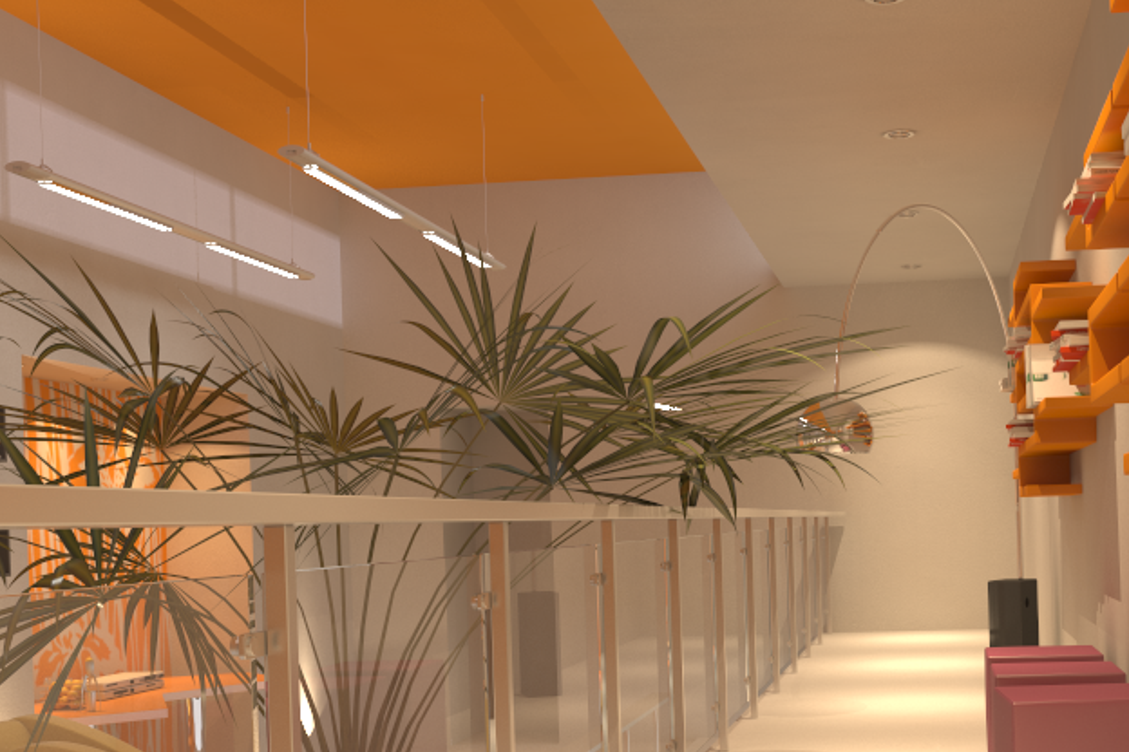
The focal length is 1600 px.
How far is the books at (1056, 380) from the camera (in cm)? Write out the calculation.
Edge pixels: (1026, 387), (1081, 387)
Real size ~ 18.8 cm
Size in the image = 1081 - 1026 = 55 px
Distance = focal length * real size / size in the image = 1600 * 18.8 / 55 = 546.9 cm
